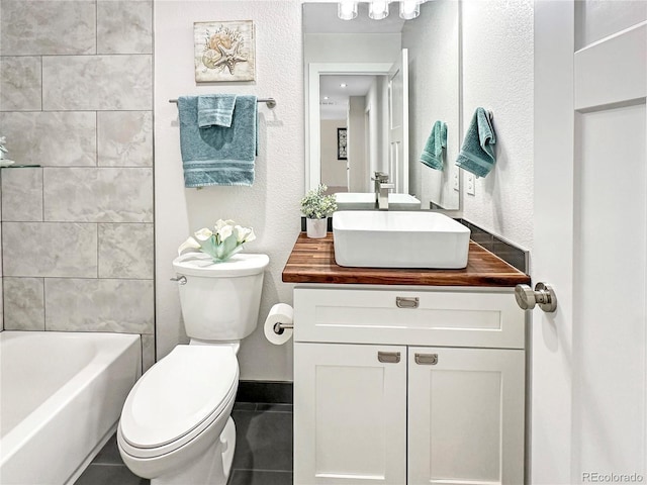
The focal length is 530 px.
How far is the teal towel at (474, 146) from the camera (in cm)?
188.6
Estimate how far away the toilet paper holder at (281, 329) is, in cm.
197.9
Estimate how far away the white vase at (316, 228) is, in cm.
233.0
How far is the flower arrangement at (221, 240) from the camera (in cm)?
224.8
